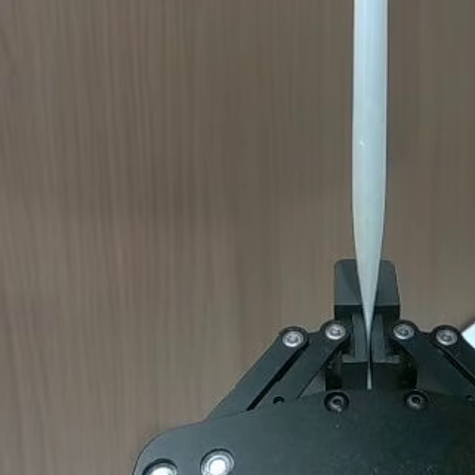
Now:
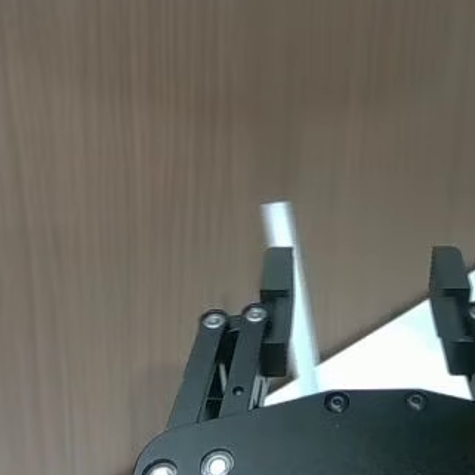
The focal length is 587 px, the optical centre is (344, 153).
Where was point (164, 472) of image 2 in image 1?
on the gripper
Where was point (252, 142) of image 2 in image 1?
[230, 237]
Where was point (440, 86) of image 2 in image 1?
[414, 158]
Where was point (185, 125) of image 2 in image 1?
[164, 229]
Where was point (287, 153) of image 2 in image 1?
[266, 242]
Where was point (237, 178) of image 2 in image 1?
[217, 273]
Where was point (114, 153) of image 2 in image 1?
[96, 265]
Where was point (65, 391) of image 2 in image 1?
out of view
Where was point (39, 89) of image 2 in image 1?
[21, 214]
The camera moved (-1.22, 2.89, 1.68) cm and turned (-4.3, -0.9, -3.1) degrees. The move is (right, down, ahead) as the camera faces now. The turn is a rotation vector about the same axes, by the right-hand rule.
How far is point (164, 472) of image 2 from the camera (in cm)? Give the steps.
Same point in image 1: it moves with the camera, so can't triangulate
Depth ≈ 9.7 cm
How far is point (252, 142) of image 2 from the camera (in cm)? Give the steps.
Same point in image 1: (230, 237)
Lens distortion: small
Corrected for the turn = (230, 237) rotated by (4.3, 0.9, 3.1) degrees = (237, 186)
Parallax in y = 186 - 142 = 44 px
Pixels from centre = 186 - 153 = 33 px
Depth = (focal length * move down - pixels from centre * move ahead) / parallax = (587 * 2.89 - 33 * 1.68) / 44 = (1696.43 - 55.44) / 44 = 1640.99 / 44 = 37.3 cm
